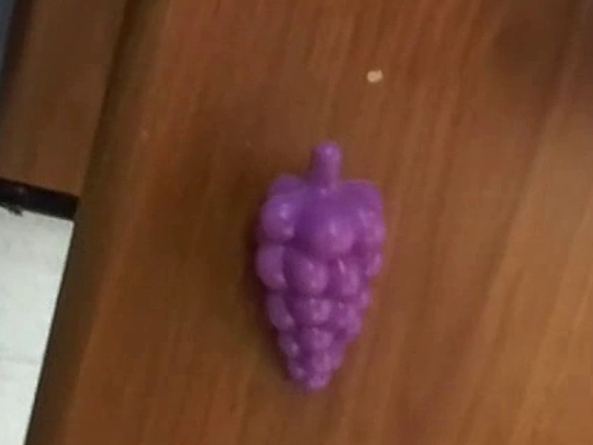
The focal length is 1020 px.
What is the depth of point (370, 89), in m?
0.34
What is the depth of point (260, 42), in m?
0.32
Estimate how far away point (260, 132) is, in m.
0.33
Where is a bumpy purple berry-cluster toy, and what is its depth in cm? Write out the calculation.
Pixel: (322, 260)
Endpoints: (253, 267), (381, 267)
Apparent size = 381 − 253 = 128 px
True size ≈ 4.0 cm
Depth = focal length × true size / apparent size = 1020 × 4.0 / 128 = 31.9 cm
